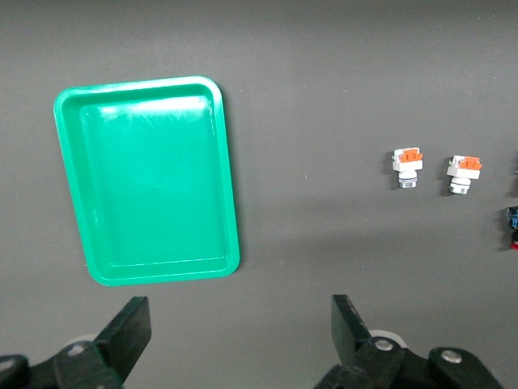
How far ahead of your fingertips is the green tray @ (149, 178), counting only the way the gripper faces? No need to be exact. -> 37 centimeters ahead.
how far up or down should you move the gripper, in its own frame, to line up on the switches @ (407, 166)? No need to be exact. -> The TCP, moving up or down in the end effector's frame to center on the switches @ (407, 166), needs to go 8 centimeters up.
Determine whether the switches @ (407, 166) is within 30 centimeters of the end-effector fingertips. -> No.
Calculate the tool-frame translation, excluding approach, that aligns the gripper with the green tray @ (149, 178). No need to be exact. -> The gripper should go 18 centimeters to the left and 6 centimeters up.
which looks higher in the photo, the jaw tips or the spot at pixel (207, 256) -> In the photo, the spot at pixel (207, 256) appears higher than the jaw tips.
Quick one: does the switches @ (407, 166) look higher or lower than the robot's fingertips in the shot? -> The switches @ (407, 166) is higher in the shot.
